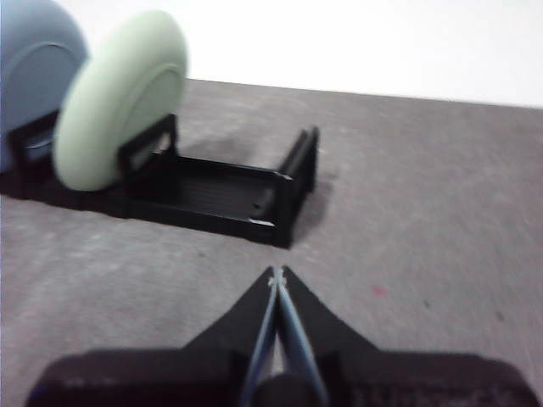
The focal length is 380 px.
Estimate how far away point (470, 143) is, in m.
0.55
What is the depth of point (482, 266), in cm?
33.7
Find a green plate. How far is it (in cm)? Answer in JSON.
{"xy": [120, 97], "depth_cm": 32.2}
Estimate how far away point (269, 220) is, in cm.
35.7
